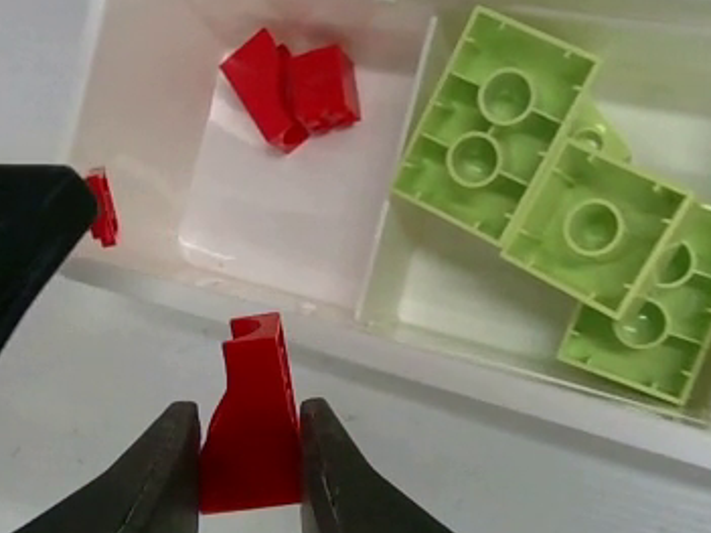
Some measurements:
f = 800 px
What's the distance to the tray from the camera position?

The tray is at a depth of 17.3 centimeters.

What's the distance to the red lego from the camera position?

The red lego is at a depth of 14.3 centimeters.

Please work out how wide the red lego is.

The width across the red lego works out to 1.5 centimeters.

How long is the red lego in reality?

Tip to tip, the red lego measures about 3.5 centimeters.

